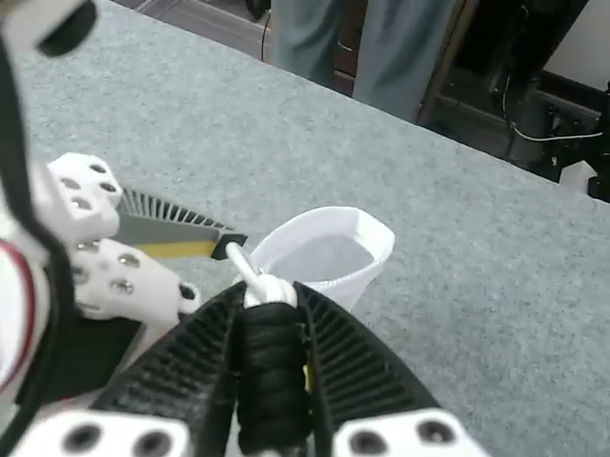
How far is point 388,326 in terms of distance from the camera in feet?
1.216

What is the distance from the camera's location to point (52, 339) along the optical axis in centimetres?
10.0

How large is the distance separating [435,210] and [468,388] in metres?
0.169

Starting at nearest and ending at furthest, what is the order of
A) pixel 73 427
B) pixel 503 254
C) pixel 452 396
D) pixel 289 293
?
pixel 73 427 < pixel 289 293 < pixel 452 396 < pixel 503 254

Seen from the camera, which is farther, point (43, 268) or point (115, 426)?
point (43, 268)

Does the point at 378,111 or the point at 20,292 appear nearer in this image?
the point at 20,292

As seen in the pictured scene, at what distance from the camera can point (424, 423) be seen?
0.078 meters

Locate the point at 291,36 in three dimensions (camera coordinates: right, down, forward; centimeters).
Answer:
(-2.0, -41.2, 95.4)

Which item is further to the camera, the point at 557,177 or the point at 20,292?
the point at 557,177

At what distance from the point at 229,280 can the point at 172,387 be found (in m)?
0.299

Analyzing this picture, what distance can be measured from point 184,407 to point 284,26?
0.985 meters

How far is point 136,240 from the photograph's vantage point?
0.528ft

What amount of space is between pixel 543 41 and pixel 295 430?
1607 mm

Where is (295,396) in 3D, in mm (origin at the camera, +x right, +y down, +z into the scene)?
(-1, 43, 108)

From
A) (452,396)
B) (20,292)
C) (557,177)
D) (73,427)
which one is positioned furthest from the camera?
(557,177)

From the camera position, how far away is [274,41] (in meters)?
1.000

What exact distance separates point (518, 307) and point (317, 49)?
0.754 m

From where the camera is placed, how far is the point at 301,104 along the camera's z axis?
499 millimetres

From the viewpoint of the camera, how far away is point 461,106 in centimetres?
138.3

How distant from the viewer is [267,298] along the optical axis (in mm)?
123

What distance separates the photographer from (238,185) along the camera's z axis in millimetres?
436

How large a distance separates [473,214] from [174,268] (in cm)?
29.3

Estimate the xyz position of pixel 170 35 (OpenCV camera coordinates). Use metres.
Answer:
(-0.162, -0.235, 0.542)
